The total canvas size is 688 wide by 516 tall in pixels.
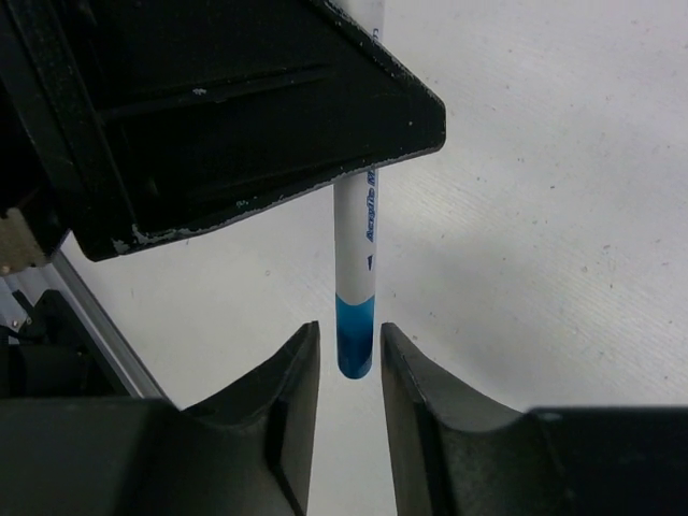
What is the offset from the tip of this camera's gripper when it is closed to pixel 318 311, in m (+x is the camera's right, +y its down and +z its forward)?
(-0.025, 0.018, 0.179)

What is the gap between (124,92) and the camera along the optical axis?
7.2cm

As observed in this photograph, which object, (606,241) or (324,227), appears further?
(324,227)

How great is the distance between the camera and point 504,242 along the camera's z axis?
283 millimetres

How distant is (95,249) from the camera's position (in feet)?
0.233

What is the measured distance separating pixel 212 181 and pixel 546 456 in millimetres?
76

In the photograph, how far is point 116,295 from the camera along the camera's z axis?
0.420 m

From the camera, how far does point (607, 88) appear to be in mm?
273

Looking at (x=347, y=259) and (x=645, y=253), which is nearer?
(x=347, y=259)

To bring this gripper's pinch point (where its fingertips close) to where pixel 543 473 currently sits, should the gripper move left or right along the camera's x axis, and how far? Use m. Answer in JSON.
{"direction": "right", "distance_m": 0.018}

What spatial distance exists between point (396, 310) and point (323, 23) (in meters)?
0.236

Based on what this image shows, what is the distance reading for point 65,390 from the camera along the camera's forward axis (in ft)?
1.227

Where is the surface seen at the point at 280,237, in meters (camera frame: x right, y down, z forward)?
(-0.061, -0.023, 0.353)

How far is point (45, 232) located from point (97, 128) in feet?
0.058

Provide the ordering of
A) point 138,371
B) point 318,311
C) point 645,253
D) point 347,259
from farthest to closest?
point 138,371 > point 318,311 > point 645,253 > point 347,259

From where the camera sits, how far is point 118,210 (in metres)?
0.070

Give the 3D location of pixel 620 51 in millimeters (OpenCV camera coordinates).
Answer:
(175, -140, 273)

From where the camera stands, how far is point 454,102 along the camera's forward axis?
312mm

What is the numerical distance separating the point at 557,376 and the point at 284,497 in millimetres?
223

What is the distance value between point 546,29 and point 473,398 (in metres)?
0.305

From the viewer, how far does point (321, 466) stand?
308 millimetres

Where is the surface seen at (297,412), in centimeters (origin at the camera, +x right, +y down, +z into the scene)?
(-1.3, 3.5, 10.1)

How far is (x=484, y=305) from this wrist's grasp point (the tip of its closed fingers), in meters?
0.160

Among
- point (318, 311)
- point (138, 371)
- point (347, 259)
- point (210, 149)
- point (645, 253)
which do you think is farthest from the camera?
point (138, 371)

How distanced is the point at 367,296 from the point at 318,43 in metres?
0.072

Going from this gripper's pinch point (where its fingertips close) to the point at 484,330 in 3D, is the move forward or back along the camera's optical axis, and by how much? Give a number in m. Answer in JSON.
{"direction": "forward", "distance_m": 0.130}
